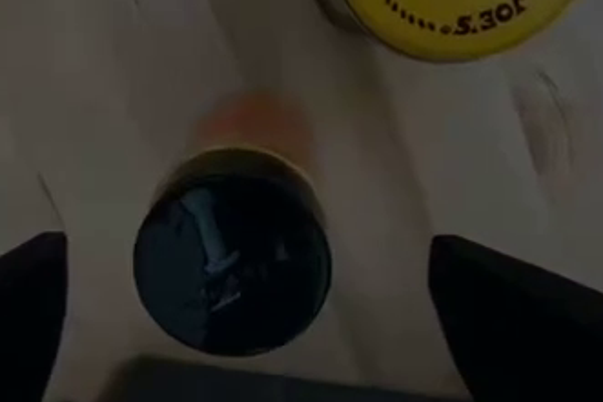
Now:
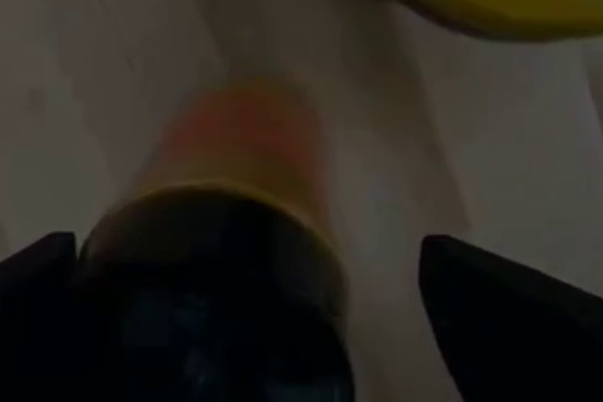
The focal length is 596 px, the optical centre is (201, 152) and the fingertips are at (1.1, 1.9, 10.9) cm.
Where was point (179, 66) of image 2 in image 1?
[206, 82]
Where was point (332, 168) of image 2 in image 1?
[321, 166]
